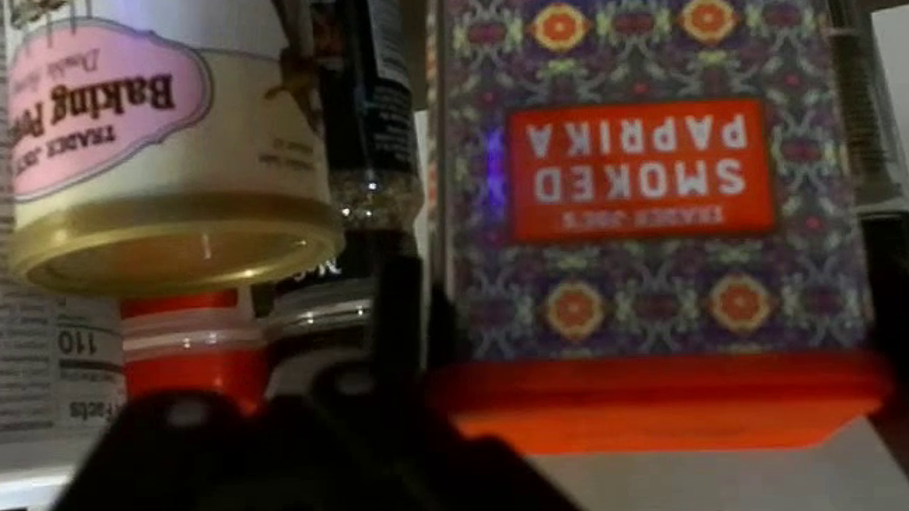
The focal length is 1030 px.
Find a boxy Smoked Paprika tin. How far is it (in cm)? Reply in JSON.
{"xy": [650, 253], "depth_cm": 14.1}
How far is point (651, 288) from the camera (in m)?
0.14
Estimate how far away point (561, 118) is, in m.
0.15
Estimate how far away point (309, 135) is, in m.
0.22
